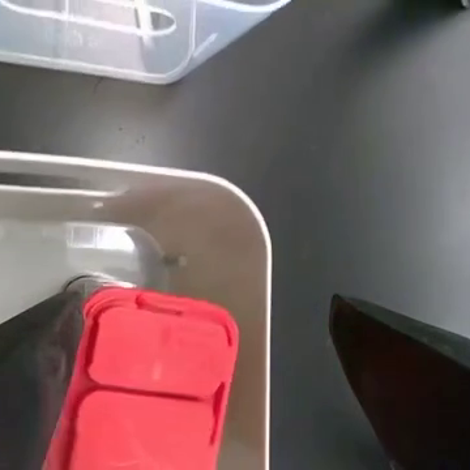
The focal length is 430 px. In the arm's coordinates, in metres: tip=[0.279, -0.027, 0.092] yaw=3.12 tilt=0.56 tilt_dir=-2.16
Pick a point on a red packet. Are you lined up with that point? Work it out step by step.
Red packet: pixel (146, 380)
Spot straight below the gripper: (191, 307)
Offset right in the image ≈ -0.015 m
Offset up in the image ≈ -0.020 m
Image right, in the arm's axes = (cos(yaw), sin(yaw)) = (cos(3.12), sin(3.12)) = (-1.000, 0.022)
Image up, in the arm's axes = (-sin(yaw), cos(yaw)) = (-0.022, -1.000)
Move = offset right * image right + offset up * image up = -0.015 * (-1.000, 0.022) + (-0.020) * (-0.022, -1.000) = (0.015, 0.020) m
Goal = tip + move = (0.279, -0.027) + (0.015, 0.020) = (0.294, -0.007) m
Distance to move = sqrt(0.015^2 + 0.020^2) = 0.025 m
Lined up (within 0.02 m)? 0.025 >= 0.02, so no
